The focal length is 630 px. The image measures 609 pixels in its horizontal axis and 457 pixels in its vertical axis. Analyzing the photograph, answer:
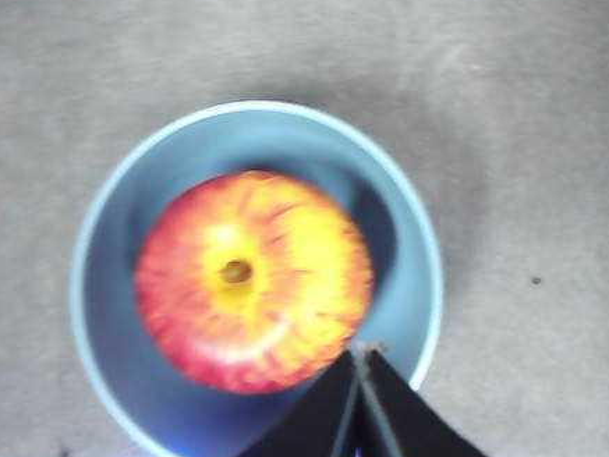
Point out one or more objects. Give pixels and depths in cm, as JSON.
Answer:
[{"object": "blue bowl", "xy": [106, 330], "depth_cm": 22.0}]

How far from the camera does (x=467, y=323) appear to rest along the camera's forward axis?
0.783 feet

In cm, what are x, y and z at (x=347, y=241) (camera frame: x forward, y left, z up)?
(19.6, -1.4, -0.4)

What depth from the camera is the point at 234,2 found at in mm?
265

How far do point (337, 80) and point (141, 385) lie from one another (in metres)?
0.137

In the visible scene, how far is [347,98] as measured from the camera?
25.3 cm

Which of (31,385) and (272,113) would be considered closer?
(272,113)

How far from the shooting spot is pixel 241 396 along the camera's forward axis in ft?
0.770

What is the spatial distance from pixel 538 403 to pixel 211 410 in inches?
4.80

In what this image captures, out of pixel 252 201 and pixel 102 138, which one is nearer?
pixel 252 201

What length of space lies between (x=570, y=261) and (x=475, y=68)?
0.271ft

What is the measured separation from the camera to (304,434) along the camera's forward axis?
9.2cm

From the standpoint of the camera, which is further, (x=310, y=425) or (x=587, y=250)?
(x=587, y=250)

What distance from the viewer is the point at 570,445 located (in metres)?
0.228

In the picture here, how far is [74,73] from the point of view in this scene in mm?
281

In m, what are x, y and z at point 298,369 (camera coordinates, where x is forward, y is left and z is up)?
(0.192, 0.002, -0.043)

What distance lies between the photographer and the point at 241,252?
19.5 cm

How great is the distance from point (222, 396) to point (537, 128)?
6.11 inches
